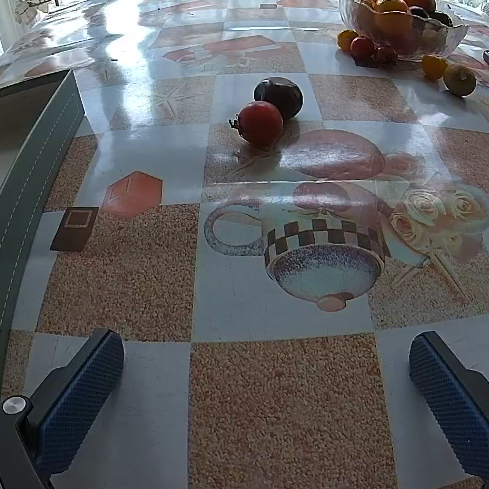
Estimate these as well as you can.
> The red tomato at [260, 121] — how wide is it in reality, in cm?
I'd say 2.3 centimeters.
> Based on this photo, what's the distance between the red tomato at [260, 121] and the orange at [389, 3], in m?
Somewhere around 0.180 meters.
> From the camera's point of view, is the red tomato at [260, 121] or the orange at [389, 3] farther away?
The orange lies farther out.
